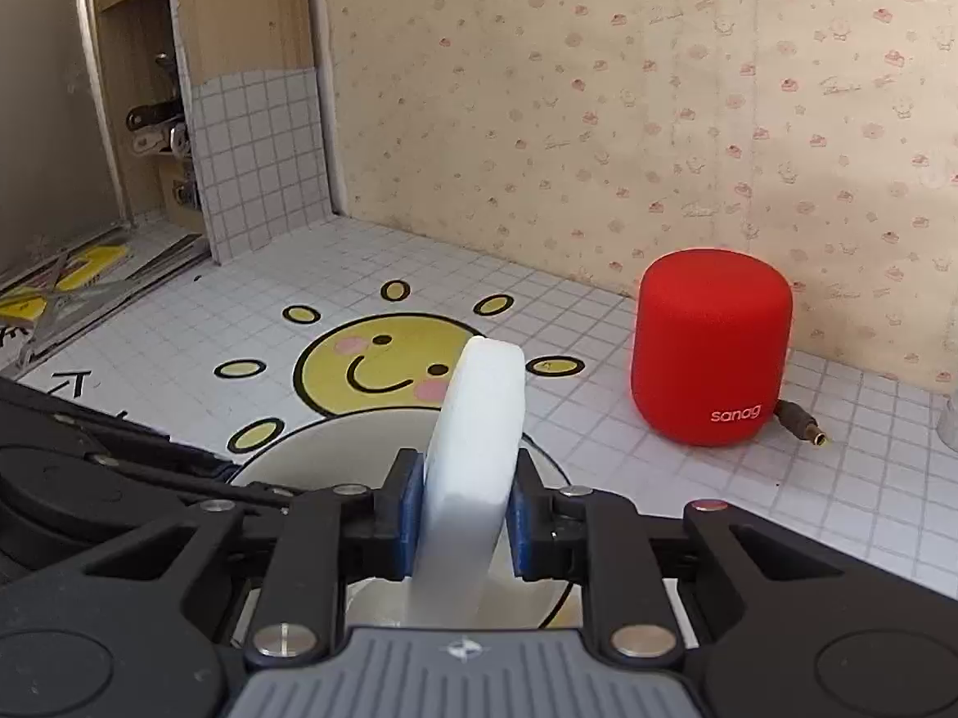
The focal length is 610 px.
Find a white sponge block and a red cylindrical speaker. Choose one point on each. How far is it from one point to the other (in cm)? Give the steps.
White sponge block: at (481, 420), depth ≈ 11.1 cm
Red cylindrical speaker: at (712, 310), depth ≈ 25.3 cm
Gap across the image ≈ 10.7 cm
Depth gap = 25.3 − 11.1 = 14.2 cm
Distance = √(gap across the image² + depth gap²) = √(10.7² + 14.2²) = 17.8 cm
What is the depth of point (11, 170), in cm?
49.0
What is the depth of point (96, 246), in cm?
55.9
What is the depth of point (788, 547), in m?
0.071
